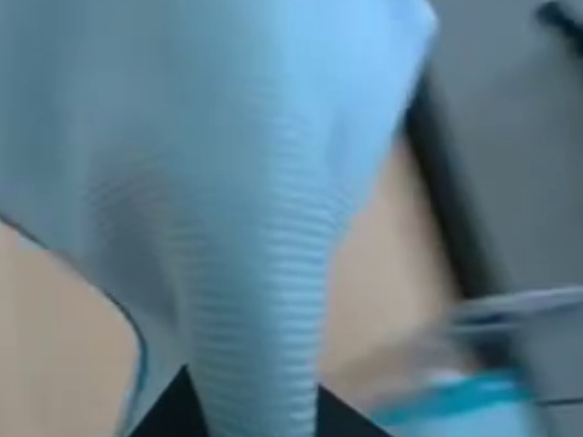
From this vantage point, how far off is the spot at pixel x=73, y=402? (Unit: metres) 0.267 metres
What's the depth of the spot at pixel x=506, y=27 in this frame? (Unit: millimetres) 2390 millimetres
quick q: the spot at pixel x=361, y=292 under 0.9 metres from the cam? Yes
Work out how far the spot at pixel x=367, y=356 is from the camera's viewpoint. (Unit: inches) 14.4 inches
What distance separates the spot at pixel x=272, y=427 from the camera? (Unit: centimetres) 7.5 centimetres
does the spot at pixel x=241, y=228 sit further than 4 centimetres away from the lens Yes
